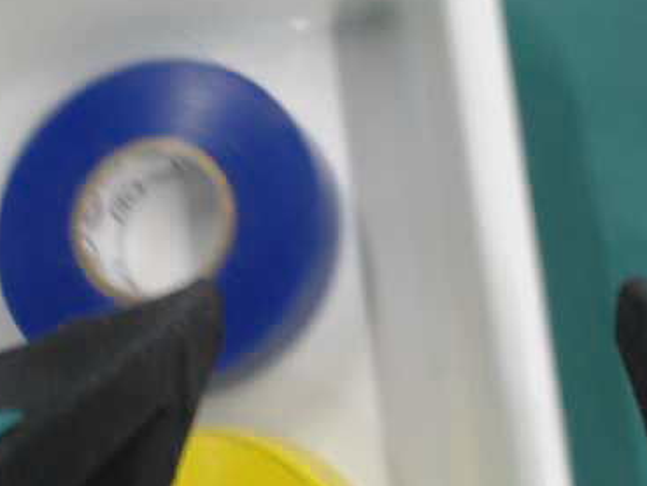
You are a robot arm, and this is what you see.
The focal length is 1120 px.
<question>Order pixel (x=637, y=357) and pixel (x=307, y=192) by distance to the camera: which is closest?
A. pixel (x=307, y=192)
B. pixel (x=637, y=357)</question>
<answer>B</answer>
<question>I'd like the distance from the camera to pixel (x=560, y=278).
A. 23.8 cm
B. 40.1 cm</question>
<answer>A</answer>
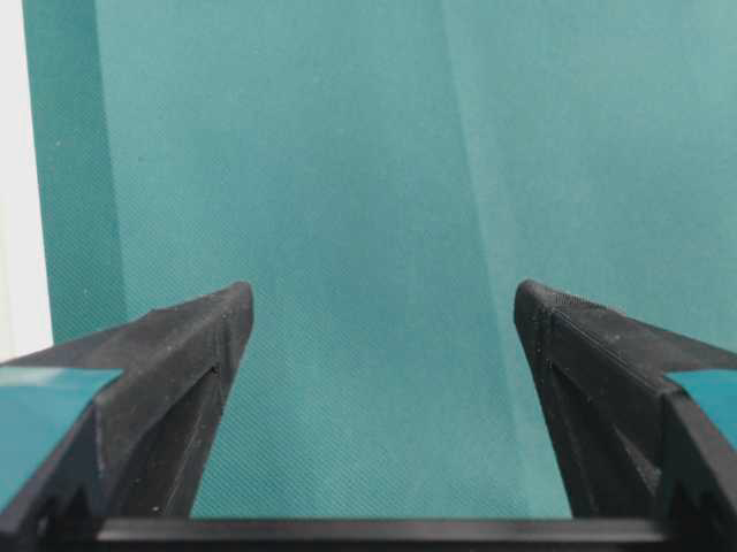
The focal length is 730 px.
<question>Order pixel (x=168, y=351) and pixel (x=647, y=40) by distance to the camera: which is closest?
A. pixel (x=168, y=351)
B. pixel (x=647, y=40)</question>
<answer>A</answer>
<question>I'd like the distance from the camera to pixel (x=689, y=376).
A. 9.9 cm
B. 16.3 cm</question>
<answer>A</answer>
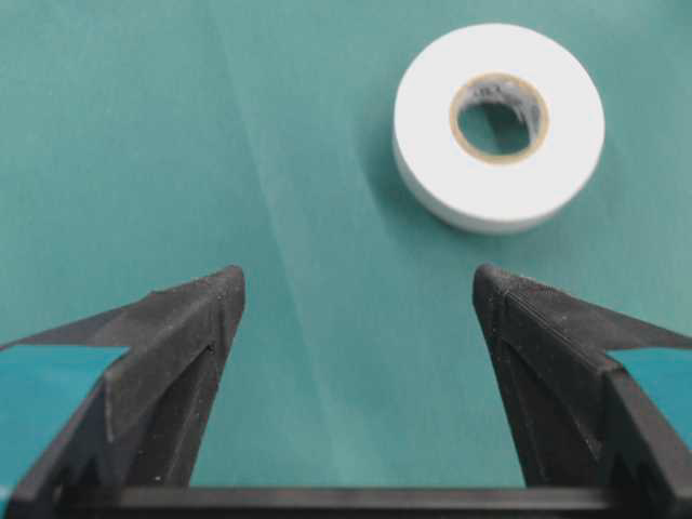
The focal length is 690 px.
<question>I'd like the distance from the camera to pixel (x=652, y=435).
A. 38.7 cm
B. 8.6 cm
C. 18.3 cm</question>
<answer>B</answer>
